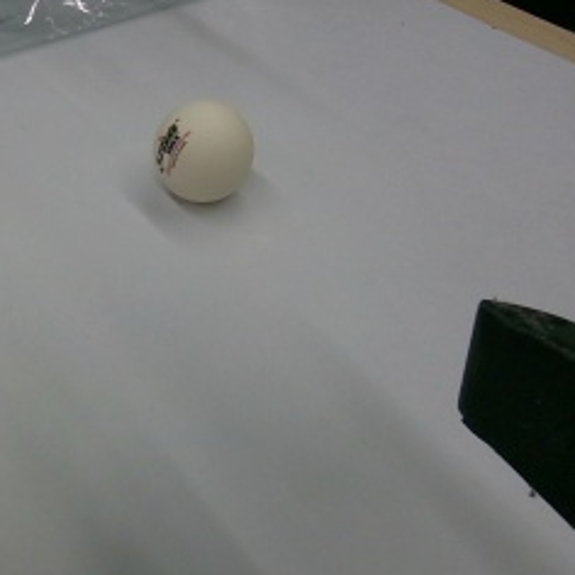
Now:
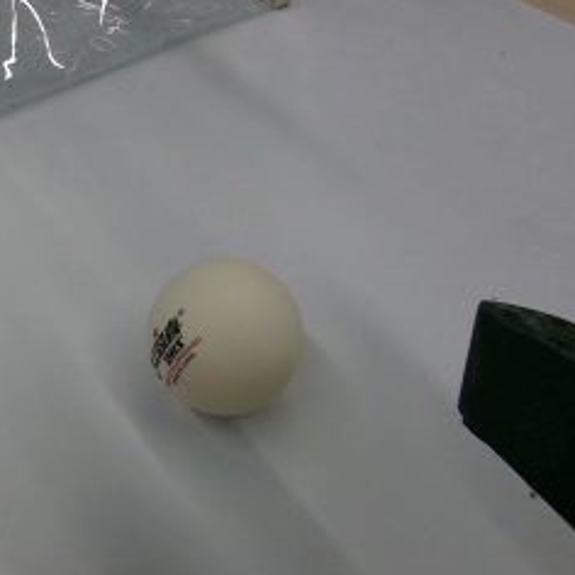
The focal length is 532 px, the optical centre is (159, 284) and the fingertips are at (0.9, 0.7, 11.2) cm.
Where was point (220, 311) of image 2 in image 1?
[202, 123]
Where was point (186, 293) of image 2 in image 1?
[181, 112]
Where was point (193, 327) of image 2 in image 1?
[185, 127]
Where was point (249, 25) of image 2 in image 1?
[220, 0]
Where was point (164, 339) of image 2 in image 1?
[166, 138]
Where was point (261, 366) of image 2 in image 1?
[227, 165]
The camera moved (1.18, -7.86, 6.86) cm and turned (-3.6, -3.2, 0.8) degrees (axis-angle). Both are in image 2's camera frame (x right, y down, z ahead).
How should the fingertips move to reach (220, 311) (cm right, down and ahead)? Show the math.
In image 1: (202, 123)
Lens distortion: small
Corrected for the turn = (202, 123) rotated by (3.6, 3.2, -0.8) degrees = (231, 84)
Parallax in y = 84 − 311 = -227 px
Pixels from centre = 84 − 284 = -200 px
Depth = (focal length × move down − pixels from centre × move ahead) / parallax = (532 × (-7.86) − (-200) × 6.86) / (-227) = (-4181.52 − (-1372)) / (-227) = -2809.52 / (-227) = 12.4 cm
Right of the camera = (x − centre x) × depth / focal length = (220 − 159) × 12.4 / 532 = 1.4 cm
Down from the camera = (y − centre y) × depth / focal length = (311 − 284) × 12.4 / 532 = 0.6 cm
From the fingertips = (right, down, depth) − fingertips = (1.4, 0.6, 12.4) − (0.9, 0.7, 11.2) = (0.5, -0.1, 1.2) cm
Between the fingers? maybe
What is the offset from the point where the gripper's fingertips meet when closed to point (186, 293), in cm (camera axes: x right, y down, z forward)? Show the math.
In image 1: (181, 112)
Lens distortion: small
Corrected for the turn = (181, 112) rotated by (3.6, 3.2, -0.8) degrees = (209, 73)
Parallax in y = 73 − 293 = -220 px
Pixels from centre = 73 − 284 = -211 px
Depth = (focal length × move down − pixels from centre × move ahead) / parallax = (532 × (-7.86) − (-211) × 6.86) / (-220) = (-4181.52 − (-1447.46)) / (-220) = -2734.06 / (-220) = 12.4 cm
Right of the camera = (x − centre x) × depth / focal length = (186 − 159) × 12.4 / 532 = 0.6 cm
Down from the camera = (y − centre y) × depth / focal length = (293 − 284) × 12.4 / 532 = 0.2 cm
From the fingertips = (right, down, depth) − fingertips = (0.6, 0.2, 12.4) − (0.9, 0.7, 11.2) = (-0.3, -0.5, 1.2) cm
Between the fingers? maybe
